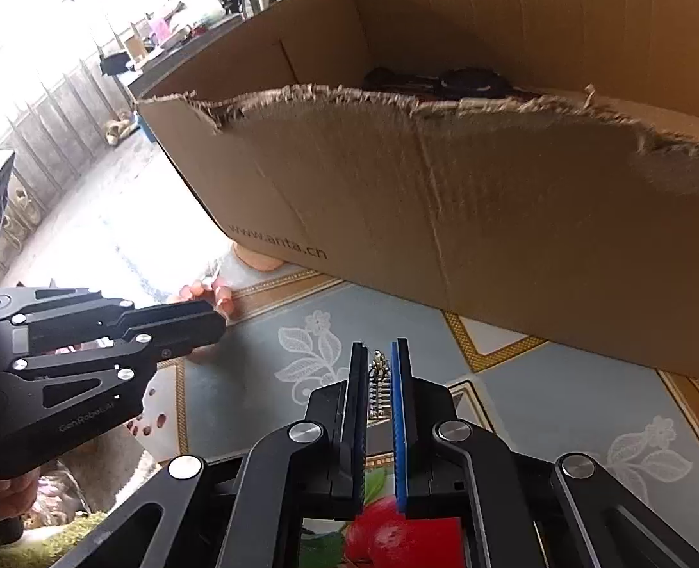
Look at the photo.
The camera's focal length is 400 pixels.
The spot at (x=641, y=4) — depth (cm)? 15.2 centimetres
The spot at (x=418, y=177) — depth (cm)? 10.9 centimetres
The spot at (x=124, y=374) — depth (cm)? 13.4 centimetres
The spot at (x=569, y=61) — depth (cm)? 22.1 centimetres
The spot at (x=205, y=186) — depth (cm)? 19.7 centimetres
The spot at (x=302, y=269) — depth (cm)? 21.8 centimetres
